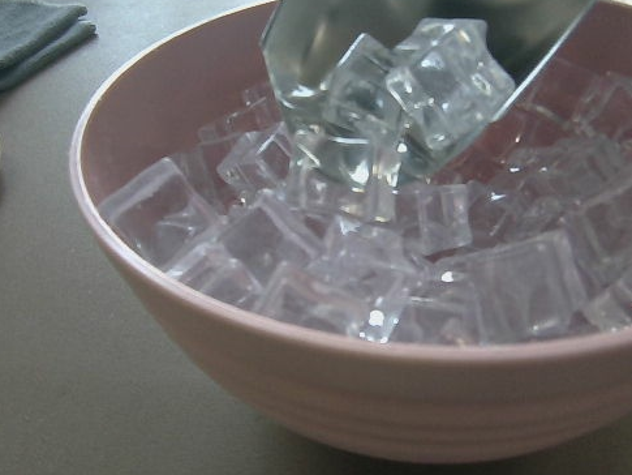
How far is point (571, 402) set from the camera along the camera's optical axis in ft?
0.377

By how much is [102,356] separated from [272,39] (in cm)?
14.1

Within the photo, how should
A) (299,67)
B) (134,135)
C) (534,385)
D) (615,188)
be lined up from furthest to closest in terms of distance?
(299,67) > (134,135) > (615,188) > (534,385)

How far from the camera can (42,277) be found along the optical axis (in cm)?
27.9

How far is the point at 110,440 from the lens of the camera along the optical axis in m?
0.218

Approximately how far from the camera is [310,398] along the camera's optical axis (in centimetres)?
12.5

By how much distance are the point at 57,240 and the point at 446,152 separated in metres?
0.199

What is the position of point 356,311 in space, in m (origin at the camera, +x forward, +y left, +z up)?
(0.167, -0.011, -0.020)

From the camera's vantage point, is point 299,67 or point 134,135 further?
point 299,67

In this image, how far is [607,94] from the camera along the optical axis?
21.0 cm

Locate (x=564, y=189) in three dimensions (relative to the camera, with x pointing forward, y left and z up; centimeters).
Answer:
(19.8, -8.2, 1.6)

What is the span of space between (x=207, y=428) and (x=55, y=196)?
0.554 ft

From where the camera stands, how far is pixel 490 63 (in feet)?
0.654

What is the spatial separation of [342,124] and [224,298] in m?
0.071

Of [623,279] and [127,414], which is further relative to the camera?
[127,414]

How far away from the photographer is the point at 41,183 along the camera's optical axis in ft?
1.083

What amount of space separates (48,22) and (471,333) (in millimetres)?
419

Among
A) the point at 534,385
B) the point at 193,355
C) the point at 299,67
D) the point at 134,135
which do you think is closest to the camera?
the point at 534,385

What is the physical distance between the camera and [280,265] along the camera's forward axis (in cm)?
17.4

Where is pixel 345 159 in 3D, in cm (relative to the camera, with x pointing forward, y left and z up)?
(19.9, -1.0, 2.6)

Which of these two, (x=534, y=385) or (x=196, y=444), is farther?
(x=196, y=444)

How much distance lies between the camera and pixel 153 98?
0.693ft

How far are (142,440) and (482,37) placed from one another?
0.603 ft
